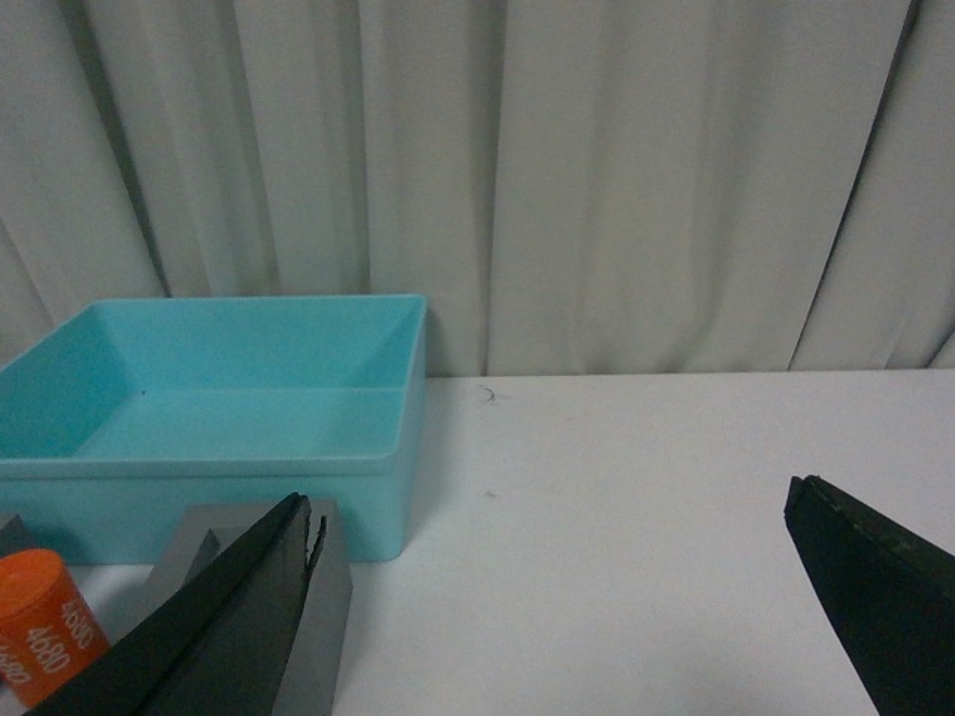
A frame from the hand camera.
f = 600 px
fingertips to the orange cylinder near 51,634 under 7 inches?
no
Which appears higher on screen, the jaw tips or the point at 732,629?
the jaw tips
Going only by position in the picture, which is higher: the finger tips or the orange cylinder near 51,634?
the finger tips
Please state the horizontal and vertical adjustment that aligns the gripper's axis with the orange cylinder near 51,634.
9.1 inches to the left; 8.1 inches down
